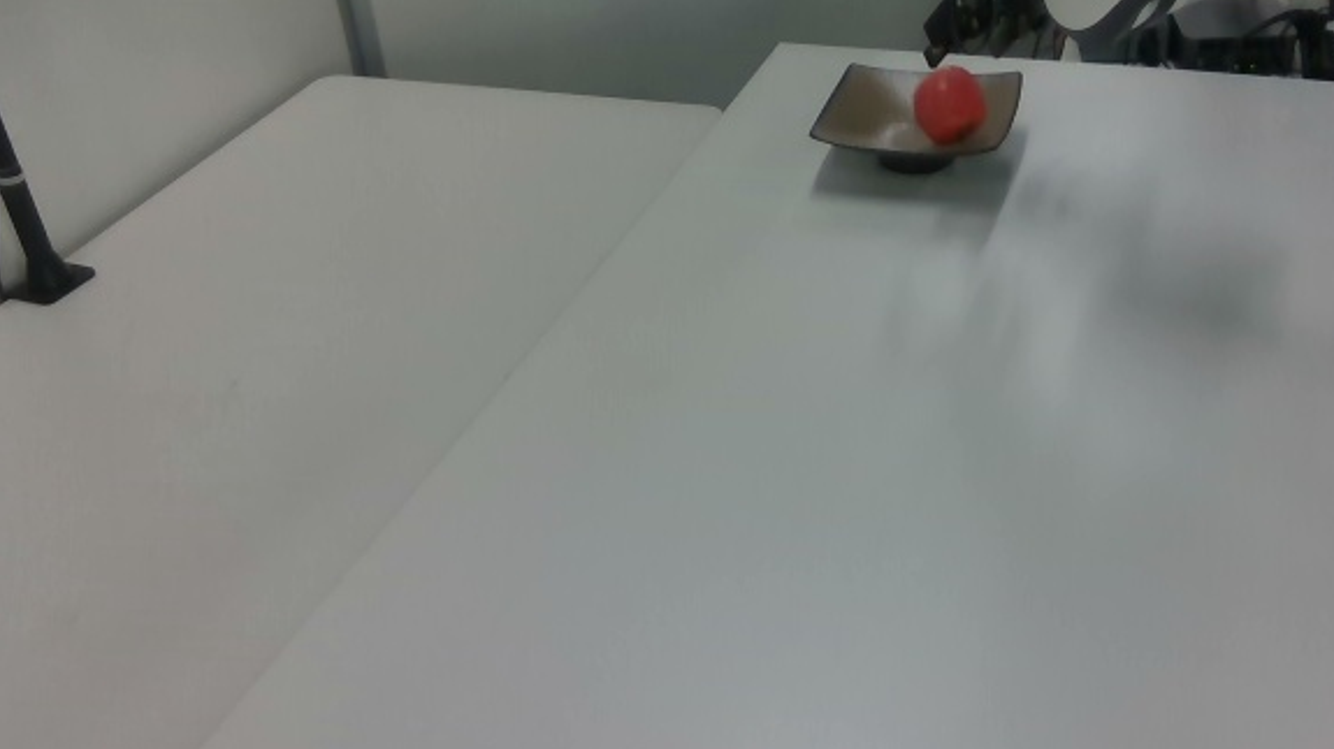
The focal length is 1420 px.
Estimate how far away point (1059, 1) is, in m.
1.193
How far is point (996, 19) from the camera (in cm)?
140.5
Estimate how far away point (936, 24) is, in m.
1.427
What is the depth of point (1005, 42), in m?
1.493
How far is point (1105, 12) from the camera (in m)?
1.172
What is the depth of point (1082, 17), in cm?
118.5
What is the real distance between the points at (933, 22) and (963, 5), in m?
0.046
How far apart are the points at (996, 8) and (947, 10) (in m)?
0.049
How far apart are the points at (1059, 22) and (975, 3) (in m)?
0.197
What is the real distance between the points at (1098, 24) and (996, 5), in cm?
22.7
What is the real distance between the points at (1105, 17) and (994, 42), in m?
0.342
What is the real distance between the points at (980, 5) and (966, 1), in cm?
1.6
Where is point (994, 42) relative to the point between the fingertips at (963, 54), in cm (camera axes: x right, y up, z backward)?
3.4, 1.6, -1.2
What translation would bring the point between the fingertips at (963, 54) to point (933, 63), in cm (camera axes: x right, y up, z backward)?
-3.6, -1.6, 2.5
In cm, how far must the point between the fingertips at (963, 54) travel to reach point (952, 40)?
7.1
